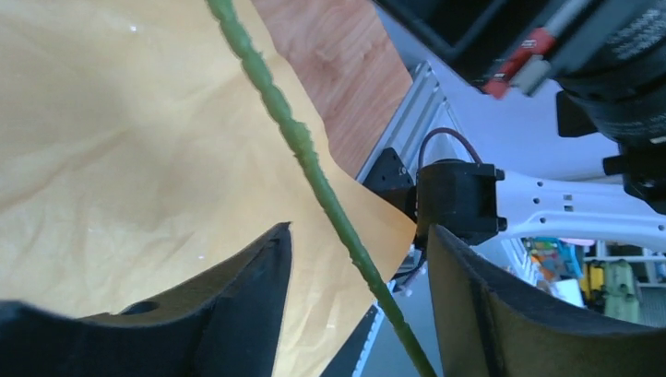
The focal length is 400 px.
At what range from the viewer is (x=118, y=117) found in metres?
0.28

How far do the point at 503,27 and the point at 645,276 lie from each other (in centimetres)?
327.5

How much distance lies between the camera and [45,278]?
235 millimetres

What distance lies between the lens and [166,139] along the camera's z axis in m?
0.30

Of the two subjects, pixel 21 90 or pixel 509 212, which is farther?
pixel 509 212

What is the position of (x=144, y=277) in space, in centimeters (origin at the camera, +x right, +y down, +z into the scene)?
(-12.5, 6.0, 27.4)

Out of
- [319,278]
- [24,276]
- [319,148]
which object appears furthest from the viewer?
[319,148]

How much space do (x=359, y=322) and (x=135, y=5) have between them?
1.145 ft

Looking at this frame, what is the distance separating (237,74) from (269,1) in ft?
0.33

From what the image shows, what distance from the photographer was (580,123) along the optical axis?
0.625 ft

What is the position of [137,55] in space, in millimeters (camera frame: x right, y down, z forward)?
(-138, -95, 291)

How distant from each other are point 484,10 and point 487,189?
281mm

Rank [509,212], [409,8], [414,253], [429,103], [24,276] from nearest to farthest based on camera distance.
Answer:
1. [409,8]
2. [24,276]
3. [509,212]
4. [414,253]
5. [429,103]

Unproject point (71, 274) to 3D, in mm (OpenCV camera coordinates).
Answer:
(-153, 50, 244)

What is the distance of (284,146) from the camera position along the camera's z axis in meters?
0.38

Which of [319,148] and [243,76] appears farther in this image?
[319,148]

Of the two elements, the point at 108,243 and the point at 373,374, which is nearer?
the point at 108,243

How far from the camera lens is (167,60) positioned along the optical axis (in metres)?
0.31

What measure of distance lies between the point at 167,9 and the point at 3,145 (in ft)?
0.49

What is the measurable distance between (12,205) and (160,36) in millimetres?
152

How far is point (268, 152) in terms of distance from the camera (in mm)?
365

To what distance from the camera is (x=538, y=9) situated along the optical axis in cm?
9.0

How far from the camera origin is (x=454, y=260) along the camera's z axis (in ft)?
0.34
